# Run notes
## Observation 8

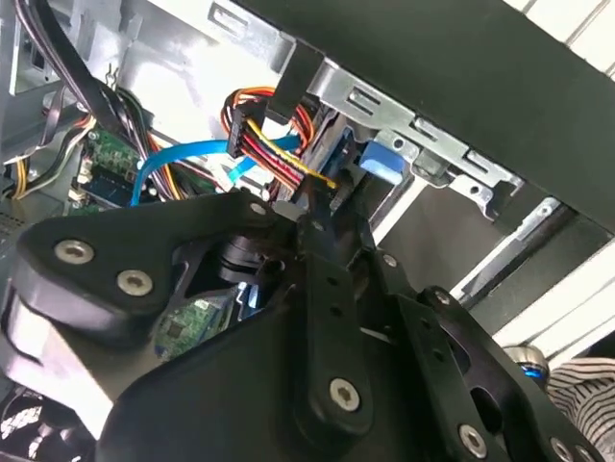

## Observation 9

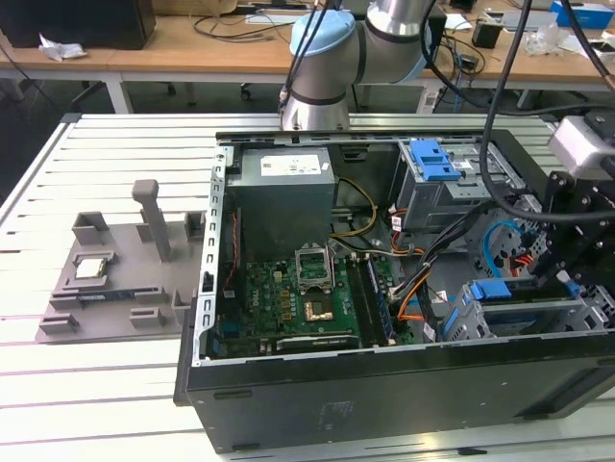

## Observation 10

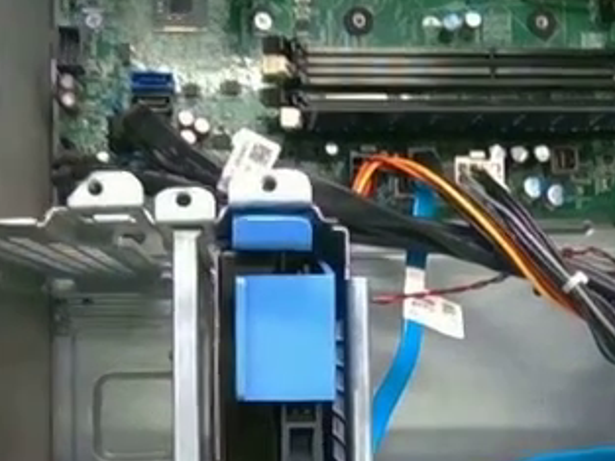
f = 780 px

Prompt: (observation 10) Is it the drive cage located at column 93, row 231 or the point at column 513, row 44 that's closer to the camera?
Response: drive cage located at column 93, row 231

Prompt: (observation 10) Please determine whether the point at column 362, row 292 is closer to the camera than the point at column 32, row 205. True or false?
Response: True.

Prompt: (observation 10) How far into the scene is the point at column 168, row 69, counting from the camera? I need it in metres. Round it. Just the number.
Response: 0.31

